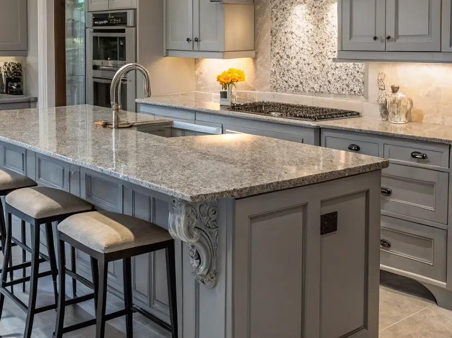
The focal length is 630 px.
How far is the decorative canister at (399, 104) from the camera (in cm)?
395.7
